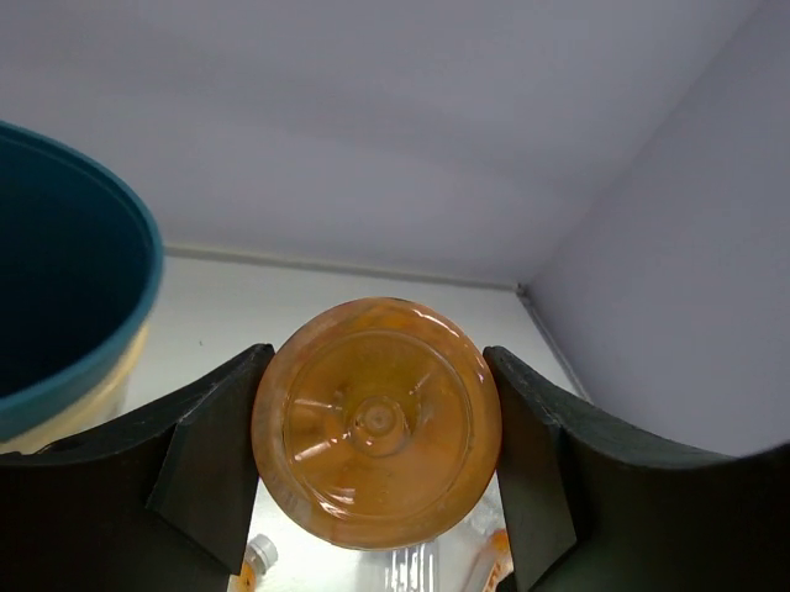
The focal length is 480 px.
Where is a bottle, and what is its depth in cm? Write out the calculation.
Position in the image: (377, 422)
Opposite edges: (288, 515), (467, 336)
Size in the image = √((467 − 288)² + (515 − 336)²) = 253 px
True size ≈ 6.0 cm
Distance = focal length × true size ÷ size in the image = 480 × 6.0 ÷ 253 = 11.4 cm
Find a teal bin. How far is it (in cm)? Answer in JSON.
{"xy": [80, 243], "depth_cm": 35.8}
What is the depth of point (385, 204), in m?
0.789
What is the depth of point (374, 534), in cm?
10.8
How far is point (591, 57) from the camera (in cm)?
69.6
